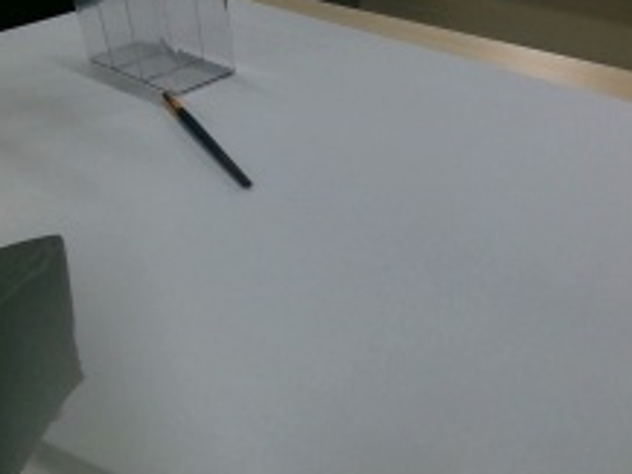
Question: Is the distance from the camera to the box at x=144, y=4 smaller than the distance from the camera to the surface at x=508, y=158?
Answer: No

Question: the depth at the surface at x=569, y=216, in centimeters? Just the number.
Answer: 30.6

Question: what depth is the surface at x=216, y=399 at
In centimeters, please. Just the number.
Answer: 22.8

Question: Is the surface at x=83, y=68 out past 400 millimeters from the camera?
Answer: Yes

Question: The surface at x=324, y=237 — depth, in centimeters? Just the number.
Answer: 30.4

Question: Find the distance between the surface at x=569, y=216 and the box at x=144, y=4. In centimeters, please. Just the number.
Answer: 30.6

